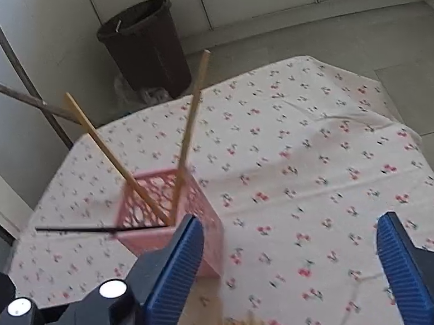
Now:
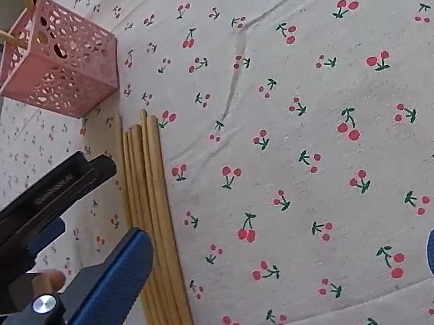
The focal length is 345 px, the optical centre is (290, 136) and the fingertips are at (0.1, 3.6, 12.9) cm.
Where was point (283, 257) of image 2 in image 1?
out of view
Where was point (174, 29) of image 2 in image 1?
[291, 253]
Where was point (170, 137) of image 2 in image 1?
out of view
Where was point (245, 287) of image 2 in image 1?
out of view
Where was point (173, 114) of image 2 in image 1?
out of view
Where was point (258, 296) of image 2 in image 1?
out of view
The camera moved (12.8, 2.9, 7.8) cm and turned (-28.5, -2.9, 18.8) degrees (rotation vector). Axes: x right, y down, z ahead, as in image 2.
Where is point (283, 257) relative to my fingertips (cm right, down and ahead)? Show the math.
In image 1: out of view, so can't triangulate
Depth ≈ 19.1 cm
Right of the camera ≈ -0.4 cm
Down from the camera ≈ 7.0 cm
From the fingertips = (right, down, depth) − fingertips = (-0.4, 7.0, 19.1) − (0.1, 3.6, 12.9) = (-0.5, 3.4, 6.2) cm
If I closed now, would that point be between the fingertips? no
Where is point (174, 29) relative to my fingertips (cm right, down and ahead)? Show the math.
In image 1: (291, 253)
Lens distortion: too large to triangulate
Depth ≈ 27.2 cm
Right of the camera ≈ -9.9 cm
Down from the camera ≈ -9.1 cm
From the fingertips = (right, down, depth) − fingertips = (-9.9, -9.1, 27.2) − (0.1, 3.6, 12.9) = (-10.0, -12.7, 14.3) cm
If I closed now, would that point be between the fingertips? no
